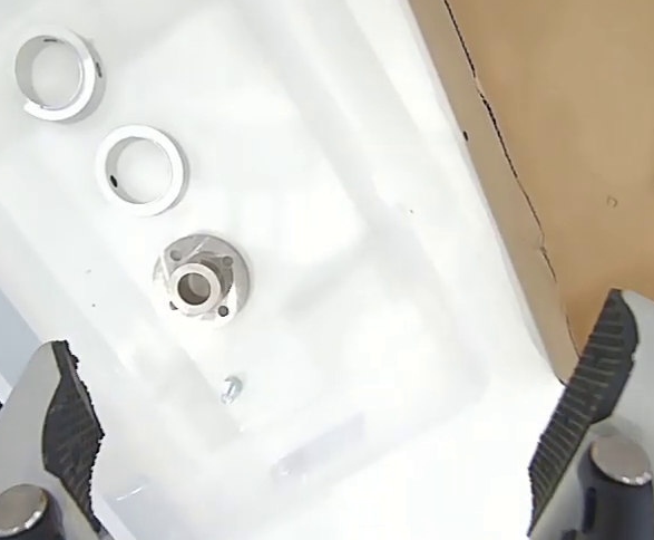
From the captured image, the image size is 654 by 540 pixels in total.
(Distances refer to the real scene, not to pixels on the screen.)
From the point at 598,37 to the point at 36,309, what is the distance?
0.37m

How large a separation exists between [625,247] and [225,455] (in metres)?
0.28

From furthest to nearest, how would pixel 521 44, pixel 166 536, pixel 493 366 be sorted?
pixel 493 366 > pixel 521 44 > pixel 166 536

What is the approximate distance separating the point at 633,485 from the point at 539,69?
280 millimetres

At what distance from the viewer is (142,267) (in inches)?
12.74

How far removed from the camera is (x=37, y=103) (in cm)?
29.5

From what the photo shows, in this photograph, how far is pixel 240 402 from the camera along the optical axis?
1.108 ft

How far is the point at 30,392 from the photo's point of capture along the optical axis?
0.338 ft

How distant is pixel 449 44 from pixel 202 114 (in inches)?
5.52

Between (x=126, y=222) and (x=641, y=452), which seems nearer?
(x=641, y=452)

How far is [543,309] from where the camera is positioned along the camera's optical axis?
11.80 inches

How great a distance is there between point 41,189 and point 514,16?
0.28 metres

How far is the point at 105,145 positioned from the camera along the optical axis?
0.975 feet

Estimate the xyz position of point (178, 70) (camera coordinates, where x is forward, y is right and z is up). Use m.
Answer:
(0.306, -0.085, 0.108)

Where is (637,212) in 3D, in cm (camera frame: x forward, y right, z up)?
(31.3, 18.3, 3.4)

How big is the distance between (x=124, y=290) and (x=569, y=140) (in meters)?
0.28

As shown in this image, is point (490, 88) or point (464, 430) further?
point (464, 430)

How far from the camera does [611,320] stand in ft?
0.34

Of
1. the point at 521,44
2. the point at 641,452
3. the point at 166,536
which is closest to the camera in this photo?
the point at 641,452

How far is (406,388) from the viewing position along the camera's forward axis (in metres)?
0.34

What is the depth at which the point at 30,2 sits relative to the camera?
0.30 meters

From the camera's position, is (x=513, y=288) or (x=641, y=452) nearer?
(x=641, y=452)

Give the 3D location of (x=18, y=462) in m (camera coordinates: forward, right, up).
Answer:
(0.089, -0.053, -0.033)
